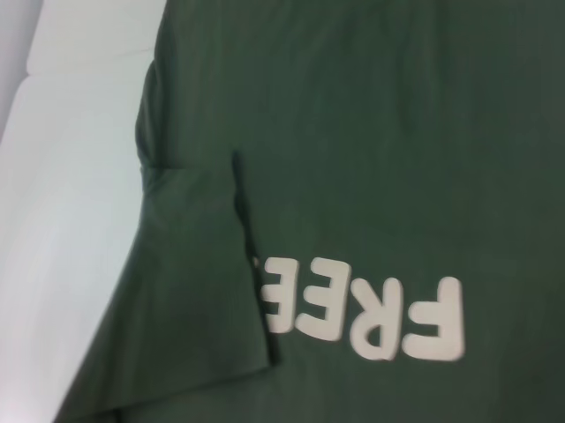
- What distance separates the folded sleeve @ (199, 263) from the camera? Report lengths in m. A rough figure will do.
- About 0.44 metres
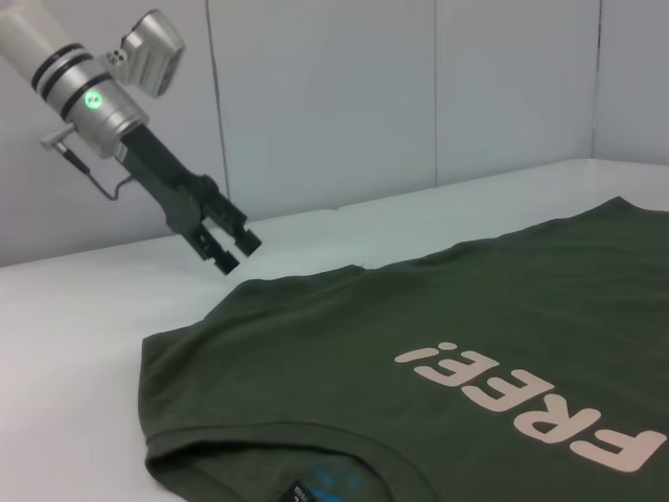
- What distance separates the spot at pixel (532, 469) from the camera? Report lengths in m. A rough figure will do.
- About 0.32 metres
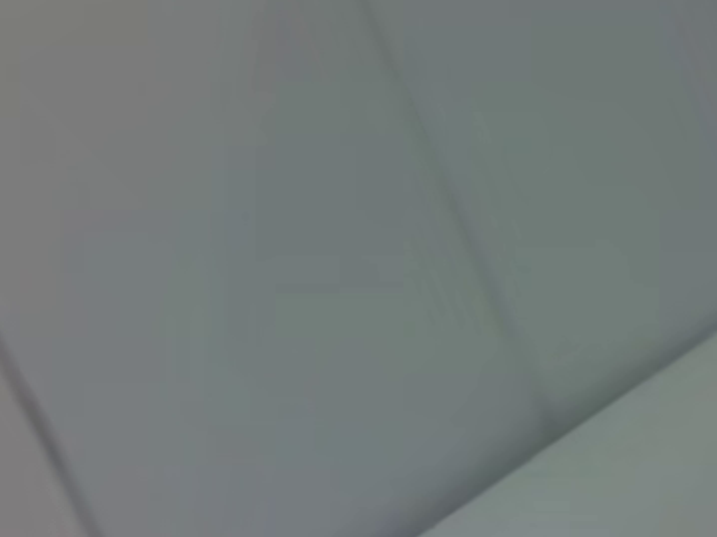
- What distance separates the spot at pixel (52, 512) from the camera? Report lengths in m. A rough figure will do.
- About 0.83 metres
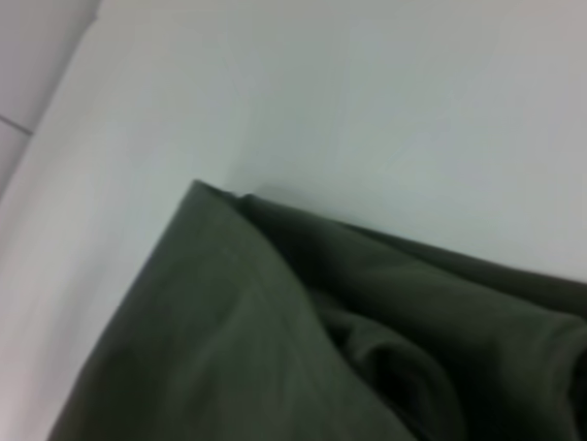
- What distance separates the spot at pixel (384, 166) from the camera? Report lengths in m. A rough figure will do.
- About 0.31 metres
